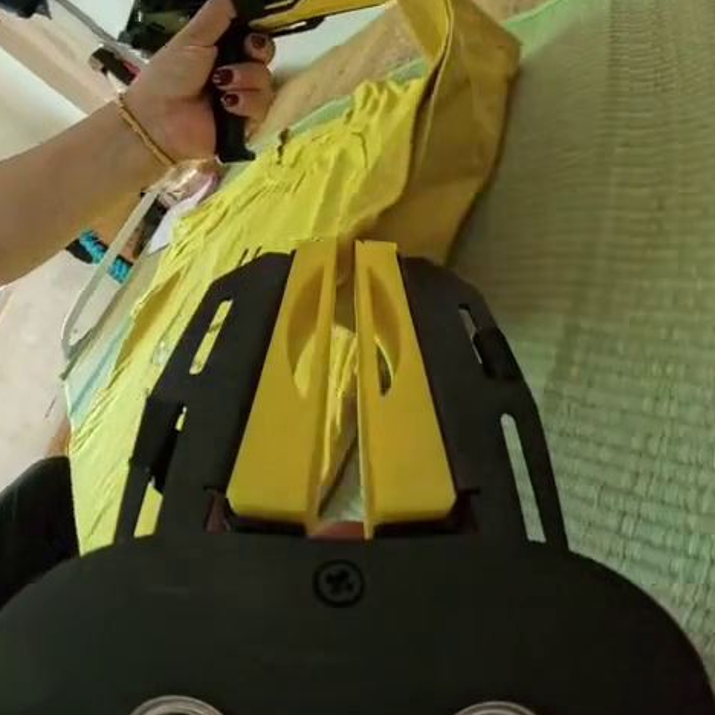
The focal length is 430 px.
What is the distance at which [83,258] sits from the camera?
308.0 cm

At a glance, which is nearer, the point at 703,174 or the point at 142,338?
the point at 703,174

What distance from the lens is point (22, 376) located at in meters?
3.220

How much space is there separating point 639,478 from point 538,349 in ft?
0.291

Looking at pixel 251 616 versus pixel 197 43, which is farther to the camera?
pixel 197 43

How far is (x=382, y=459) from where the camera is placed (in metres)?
0.073

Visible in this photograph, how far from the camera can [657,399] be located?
0.555 ft

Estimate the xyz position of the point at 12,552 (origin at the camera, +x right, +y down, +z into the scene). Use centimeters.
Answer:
(-59.2, 38.7, 58.6)

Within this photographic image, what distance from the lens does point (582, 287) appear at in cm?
21.7

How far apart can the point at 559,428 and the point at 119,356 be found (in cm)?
88.1

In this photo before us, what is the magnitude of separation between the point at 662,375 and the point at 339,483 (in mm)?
200

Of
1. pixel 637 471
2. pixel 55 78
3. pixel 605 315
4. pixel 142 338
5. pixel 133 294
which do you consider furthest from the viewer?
pixel 55 78

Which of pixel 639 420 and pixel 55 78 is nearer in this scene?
pixel 639 420

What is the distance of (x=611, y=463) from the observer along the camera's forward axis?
174mm

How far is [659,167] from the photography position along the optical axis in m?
0.202

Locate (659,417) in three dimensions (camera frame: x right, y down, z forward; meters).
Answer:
(0.133, 0.034, 0.166)

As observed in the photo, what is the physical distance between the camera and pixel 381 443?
74 millimetres

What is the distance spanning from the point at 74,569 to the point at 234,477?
1.14 inches

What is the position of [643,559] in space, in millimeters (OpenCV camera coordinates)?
(115, 89, 147)

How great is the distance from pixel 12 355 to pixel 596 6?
14.498 feet

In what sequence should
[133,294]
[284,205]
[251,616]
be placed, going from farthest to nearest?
[133,294]
[284,205]
[251,616]

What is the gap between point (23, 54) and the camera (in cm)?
180.5

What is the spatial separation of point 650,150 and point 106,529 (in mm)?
685
